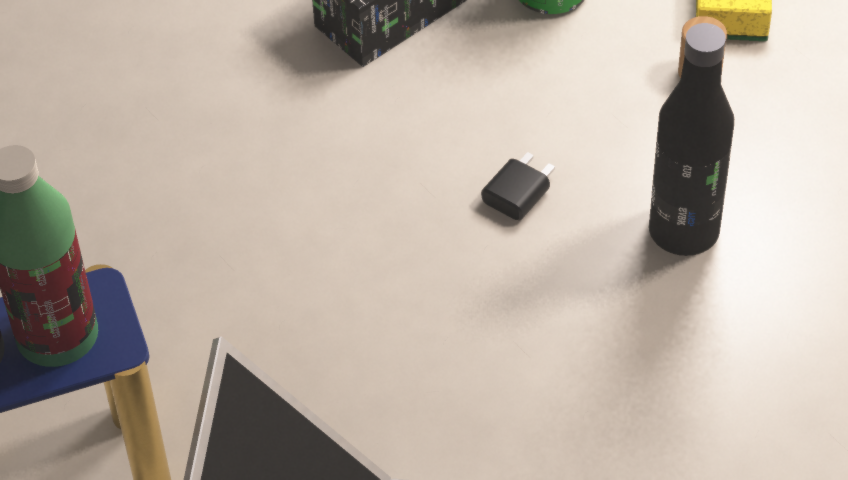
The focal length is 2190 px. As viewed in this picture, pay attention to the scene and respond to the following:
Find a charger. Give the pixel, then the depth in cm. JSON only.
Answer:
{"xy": [517, 187], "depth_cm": 184.5}

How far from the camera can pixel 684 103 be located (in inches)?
66.86

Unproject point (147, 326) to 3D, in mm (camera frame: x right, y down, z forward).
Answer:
(-226, 71, 1789)

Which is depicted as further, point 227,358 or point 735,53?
point 735,53

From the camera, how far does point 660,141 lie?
1738 mm

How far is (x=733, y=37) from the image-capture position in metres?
1.969

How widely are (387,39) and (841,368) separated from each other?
50.9 centimetres

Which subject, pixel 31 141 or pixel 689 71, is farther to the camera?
pixel 31 141

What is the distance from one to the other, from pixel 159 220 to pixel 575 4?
0.433 meters

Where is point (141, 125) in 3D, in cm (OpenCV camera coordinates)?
(-24.8, -10.1, 192.5)

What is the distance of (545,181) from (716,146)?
7.34 inches

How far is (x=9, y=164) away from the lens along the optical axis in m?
1.416

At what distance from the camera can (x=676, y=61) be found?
77.08 inches

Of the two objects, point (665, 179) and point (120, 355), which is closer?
point (120, 355)

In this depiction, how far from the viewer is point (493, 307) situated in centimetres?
179.3

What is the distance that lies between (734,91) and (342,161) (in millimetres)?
353

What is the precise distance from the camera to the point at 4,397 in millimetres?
1531

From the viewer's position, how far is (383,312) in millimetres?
1792
